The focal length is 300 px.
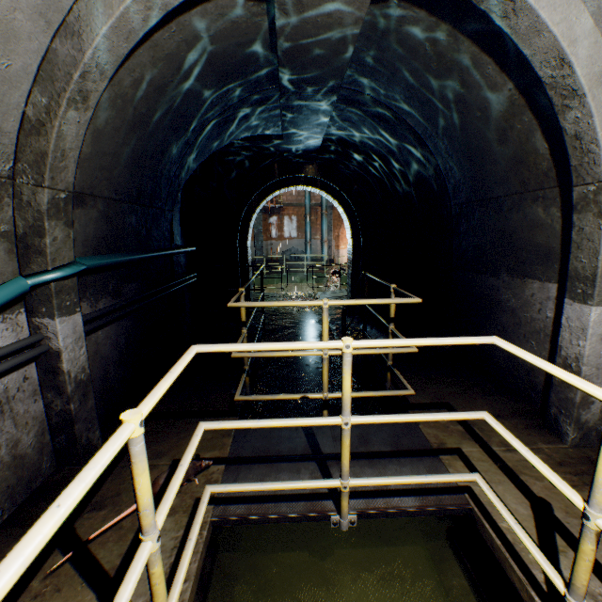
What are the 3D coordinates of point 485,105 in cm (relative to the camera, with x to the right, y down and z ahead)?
(189, -200, 308)

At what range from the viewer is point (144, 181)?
12.1 feet

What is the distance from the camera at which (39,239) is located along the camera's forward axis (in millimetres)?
2104

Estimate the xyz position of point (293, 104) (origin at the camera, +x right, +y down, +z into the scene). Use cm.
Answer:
(-12, -294, 452)

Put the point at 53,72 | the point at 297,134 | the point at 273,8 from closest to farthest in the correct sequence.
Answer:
1. the point at 53,72
2. the point at 273,8
3. the point at 297,134

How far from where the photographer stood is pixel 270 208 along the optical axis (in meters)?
23.0

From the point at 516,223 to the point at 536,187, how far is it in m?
0.45

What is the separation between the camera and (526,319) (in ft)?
11.0

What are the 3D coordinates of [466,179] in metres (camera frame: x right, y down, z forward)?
(2.22, -1.63, 4.04)

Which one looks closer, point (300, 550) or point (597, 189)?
point (597, 189)

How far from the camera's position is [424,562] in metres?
2.66

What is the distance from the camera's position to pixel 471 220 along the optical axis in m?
4.18

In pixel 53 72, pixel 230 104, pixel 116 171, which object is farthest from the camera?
pixel 230 104

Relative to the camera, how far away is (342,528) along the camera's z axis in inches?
79.7

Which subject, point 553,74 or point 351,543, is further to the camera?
point 351,543

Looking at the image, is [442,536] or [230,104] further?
[230,104]

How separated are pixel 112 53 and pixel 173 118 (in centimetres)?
159

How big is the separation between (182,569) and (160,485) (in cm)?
75

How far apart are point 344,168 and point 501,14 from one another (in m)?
6.23

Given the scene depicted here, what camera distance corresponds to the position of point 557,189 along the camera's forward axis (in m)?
2.79

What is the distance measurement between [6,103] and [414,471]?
3756 mm

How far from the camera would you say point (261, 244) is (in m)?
23.2

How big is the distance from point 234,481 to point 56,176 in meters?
2.57
